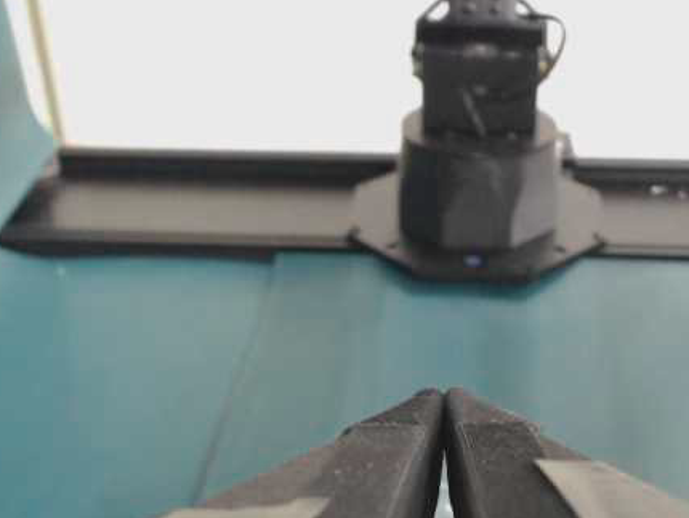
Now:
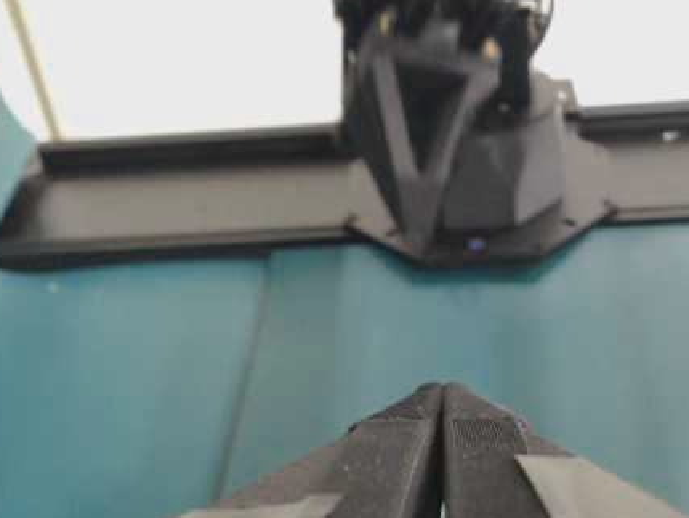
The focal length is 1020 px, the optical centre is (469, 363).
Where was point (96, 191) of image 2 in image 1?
[109, 192]
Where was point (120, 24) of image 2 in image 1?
[136, 59]
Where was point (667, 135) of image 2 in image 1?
[655, 189]
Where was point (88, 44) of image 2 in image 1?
[103, 75]
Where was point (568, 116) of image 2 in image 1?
[564, 162]
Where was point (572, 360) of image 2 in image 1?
[557, 369]
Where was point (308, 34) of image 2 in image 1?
[316, 85]
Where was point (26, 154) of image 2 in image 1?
[46, 156]
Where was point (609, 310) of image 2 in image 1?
[593, 330]
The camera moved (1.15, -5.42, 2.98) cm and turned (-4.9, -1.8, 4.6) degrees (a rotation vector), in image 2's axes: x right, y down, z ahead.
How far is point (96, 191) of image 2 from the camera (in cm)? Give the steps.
Match in image 1: (109, 192)
Lens distortion: small
Corrected for the turn = (109, 192) rotated by (4.9, 1.8, -4.6) degrees = (123, 132)
Parallax in y = 132 - 191 = -59 px
Pixels from centre = 132 - 363 = -231 px
Depth = (focal length * move down - pixels from centre * move ahead) / parallax = (1020 * (-5.42) - (-231) * 2.98) / (-59) = (-5528.4 - (-688.38)) / (-59) = -4840.02 / (-59) = 82.0 cm
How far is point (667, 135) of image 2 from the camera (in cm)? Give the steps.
Match in image 1: (655, 189)
Lens distortion: small
Corrected for the turn = (655, 189) rotated by (4.9, 1.8, -4.6) degrees = (674, 80)
Parallax in y = 80 - 135 = -55 px
Pixels from centre = 80 - 363 = -283 px
Depth = (focal length * move down - pixels from centre * move ahead) / parallax = (1020 * (-5.42) - (-283) * 2.98) / (-55) = (-5528.4 - (-843.34)) / (-55) = -4685.06 / (-55) = 85.2 cm
